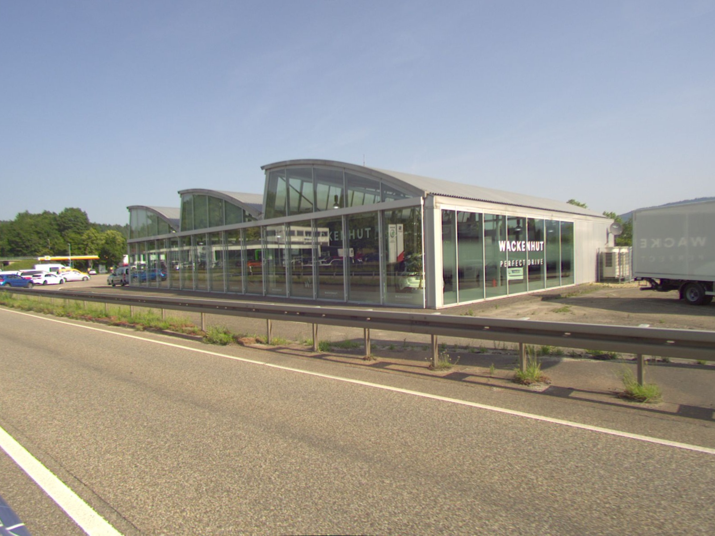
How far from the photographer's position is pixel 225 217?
25.6 m

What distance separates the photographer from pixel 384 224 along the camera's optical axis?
17353 millimetres

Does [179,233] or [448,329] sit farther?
[179,233]

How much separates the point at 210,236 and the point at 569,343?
24704mm

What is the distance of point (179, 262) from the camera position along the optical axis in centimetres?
2968

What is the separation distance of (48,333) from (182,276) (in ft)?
63.1

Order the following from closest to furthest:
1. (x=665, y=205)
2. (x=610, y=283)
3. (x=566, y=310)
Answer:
(x=566, y=310) < (x=665, y=205) < (x=610, y=283)

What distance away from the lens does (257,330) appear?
37.9 feet

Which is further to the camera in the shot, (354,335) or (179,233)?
(179,233)

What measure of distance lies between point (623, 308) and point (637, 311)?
732mm

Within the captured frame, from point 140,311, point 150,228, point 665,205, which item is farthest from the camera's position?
point 150,228

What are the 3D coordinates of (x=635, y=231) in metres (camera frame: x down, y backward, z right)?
(-1.41, -18.30, 10.97)

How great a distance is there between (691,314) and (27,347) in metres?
17.3

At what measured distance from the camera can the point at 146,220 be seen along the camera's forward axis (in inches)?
1328

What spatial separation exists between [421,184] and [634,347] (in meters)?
12.7

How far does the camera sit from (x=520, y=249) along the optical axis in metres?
20.4

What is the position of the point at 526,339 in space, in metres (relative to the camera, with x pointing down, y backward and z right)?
(0.87, -5.74, 2.11)

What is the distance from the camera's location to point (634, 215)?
1803 cm

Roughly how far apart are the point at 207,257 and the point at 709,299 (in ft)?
78.4

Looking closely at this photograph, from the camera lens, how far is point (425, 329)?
259 inches

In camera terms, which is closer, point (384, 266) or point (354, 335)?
point (354, 335)

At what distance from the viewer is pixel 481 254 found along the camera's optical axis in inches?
714

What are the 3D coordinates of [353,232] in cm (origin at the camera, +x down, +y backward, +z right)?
(-146, -1866, -18)
